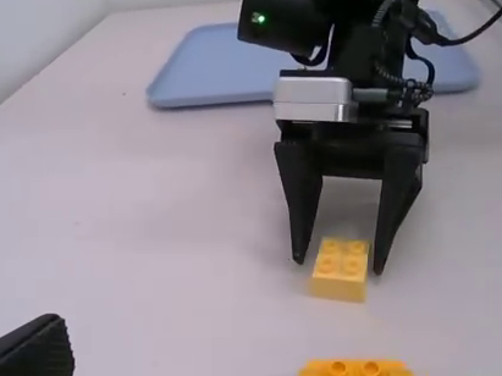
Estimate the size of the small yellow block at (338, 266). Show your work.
Real span ≈ 3.7 cm
Opposite edges: (337, 299), (340, 240)
Apparent span = √((340 − 337)² + (299 − 240)²) = 59 px
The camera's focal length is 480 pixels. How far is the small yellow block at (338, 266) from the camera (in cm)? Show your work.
Depth = focal length × real span / apparent span = 480 × 3.7 / 59 = 30.1 cm
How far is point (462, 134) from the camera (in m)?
0.447
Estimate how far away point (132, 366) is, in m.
0.268
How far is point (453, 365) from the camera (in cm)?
25.4
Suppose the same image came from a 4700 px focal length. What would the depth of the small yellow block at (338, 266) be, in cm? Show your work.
Depth = focal length × real span / apparent span = 4700 × 3.7 / 59 = 294.7 cm
